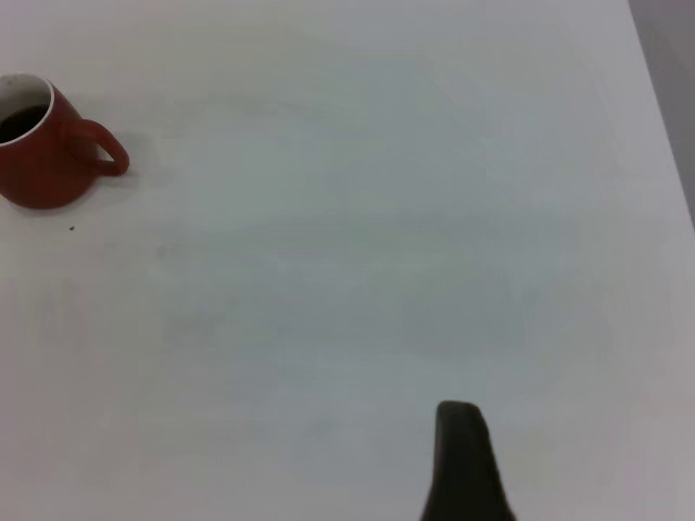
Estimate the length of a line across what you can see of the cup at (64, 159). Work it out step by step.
Real size ≈ 9.2 cm
Edge pixels: (64, 97), (64, 204)
Size in pixels = 204 − 97 = 107 px
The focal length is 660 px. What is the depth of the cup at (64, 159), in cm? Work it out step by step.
Depth = focal length × real size ÷ size in pixels = 660 × 9.2 ÷ 107 = 56.7 cm
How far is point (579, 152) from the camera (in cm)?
58.3
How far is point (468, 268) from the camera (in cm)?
53.2
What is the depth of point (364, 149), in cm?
59.4
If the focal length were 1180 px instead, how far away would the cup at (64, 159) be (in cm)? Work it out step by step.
Depth = focal length × real size ÷ size in pixels = 1180 × 9.2 ÷ 107 = 101.5 cm
